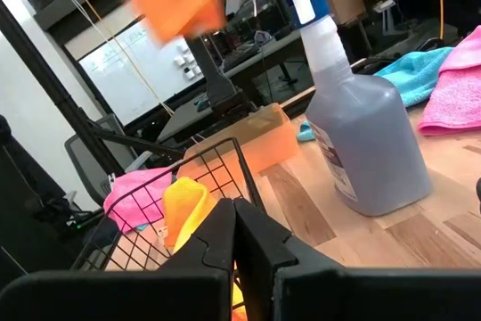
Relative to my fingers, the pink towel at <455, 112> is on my right.
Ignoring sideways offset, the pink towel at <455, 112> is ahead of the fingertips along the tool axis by 280 mm.
